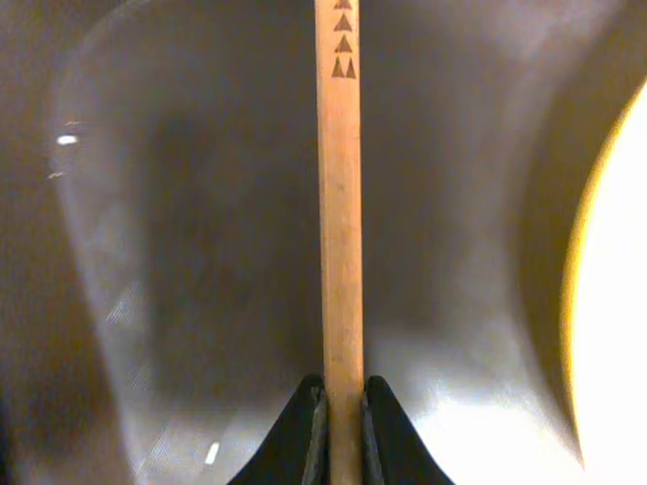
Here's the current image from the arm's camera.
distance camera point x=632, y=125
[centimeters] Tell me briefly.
9.2 cm.
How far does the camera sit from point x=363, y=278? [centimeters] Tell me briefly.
Maybe 10.0 cm.
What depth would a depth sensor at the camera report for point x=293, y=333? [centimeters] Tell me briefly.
The depth is 10.1 cm.
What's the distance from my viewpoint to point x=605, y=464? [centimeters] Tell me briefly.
Roughly 9.7 cm from the viewpoint.
